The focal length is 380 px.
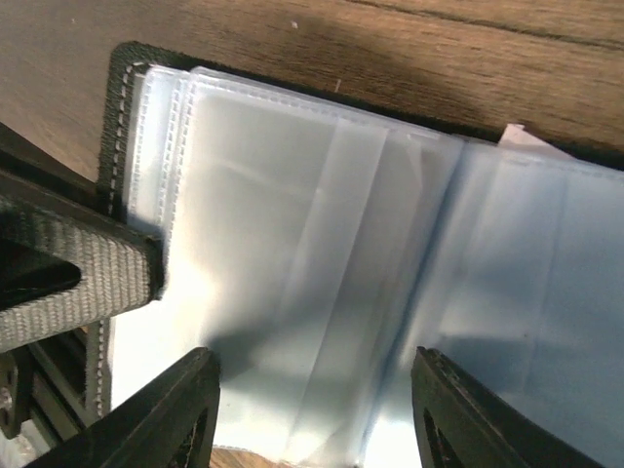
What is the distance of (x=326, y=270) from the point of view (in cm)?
8.4

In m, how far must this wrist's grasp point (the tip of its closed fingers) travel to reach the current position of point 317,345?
0.010

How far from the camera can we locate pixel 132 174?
0.275 ft

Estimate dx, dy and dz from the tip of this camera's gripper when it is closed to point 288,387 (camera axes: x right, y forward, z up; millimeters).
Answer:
(-7, -1, -4)

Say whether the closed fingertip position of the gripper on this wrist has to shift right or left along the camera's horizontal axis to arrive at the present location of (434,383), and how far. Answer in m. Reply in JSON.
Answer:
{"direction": "right", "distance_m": 0.026}

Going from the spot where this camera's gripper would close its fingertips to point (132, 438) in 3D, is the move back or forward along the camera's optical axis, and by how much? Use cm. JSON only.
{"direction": "back", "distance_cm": 3.9}

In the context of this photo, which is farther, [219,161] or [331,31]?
[331,31]

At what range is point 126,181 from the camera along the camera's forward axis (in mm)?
85

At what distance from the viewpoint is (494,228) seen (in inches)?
3.26

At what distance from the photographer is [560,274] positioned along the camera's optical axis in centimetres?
7.9

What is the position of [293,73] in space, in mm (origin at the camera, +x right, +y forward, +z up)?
(-5, 115, 49)

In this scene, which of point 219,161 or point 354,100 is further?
point 354,100

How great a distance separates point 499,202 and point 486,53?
34 mm

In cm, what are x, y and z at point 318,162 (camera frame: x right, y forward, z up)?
(0.2, 7.8, 1.5)

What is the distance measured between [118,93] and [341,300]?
2.60 inches

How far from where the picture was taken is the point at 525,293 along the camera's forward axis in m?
0.083

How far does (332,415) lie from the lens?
97 mm

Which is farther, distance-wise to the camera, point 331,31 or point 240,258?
point 331,31

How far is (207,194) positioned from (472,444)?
0.070 metres

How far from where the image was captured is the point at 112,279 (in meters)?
0.083

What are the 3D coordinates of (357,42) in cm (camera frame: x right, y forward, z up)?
(1.3, 10.2, 5.2)

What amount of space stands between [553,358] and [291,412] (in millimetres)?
63

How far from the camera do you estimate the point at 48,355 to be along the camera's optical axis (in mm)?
238

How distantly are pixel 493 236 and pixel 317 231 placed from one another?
1.53 inches

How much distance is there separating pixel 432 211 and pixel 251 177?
4.0cm
